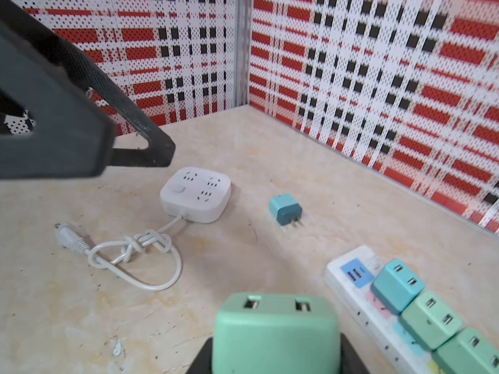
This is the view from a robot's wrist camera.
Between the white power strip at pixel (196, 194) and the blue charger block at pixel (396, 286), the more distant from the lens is the white power strip.
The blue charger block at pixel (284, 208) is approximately 4 cm in width.
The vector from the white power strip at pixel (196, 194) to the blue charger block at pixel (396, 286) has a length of 30 cm.
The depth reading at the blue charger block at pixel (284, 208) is 40 cm.
